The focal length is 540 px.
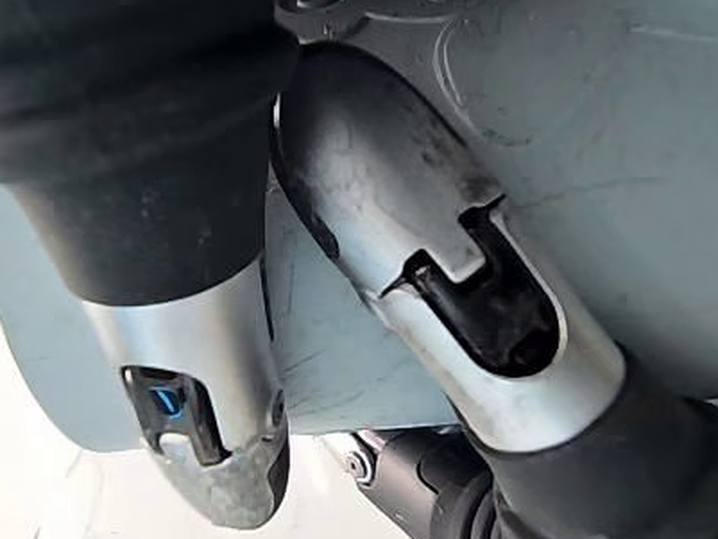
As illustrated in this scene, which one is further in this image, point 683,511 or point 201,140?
point 683,511

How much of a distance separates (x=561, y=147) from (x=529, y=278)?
0.075ft

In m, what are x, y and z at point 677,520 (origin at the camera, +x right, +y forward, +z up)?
(0.044, 0.082, -0.035)

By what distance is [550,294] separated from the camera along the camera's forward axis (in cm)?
7.0

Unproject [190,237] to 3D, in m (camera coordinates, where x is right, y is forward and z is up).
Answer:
(-0.020, 0.063, 0.004)

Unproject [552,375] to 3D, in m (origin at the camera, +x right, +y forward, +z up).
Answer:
(0.023, 0.069, -0.013)

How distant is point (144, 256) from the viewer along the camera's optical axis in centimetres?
6.3

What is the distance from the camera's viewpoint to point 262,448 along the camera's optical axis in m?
0.07

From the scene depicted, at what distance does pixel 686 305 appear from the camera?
0.09 meters

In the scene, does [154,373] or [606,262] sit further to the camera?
[606,262]

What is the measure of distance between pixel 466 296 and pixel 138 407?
0.144ft

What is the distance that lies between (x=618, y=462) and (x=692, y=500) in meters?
0.01

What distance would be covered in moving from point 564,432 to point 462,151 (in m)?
0.04

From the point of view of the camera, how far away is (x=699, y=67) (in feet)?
0.26

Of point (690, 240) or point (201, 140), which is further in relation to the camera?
point (690, 240)

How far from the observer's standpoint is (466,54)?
0.09 m

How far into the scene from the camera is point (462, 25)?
0.09 metres

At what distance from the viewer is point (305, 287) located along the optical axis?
7.3cm

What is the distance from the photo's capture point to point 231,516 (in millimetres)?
78
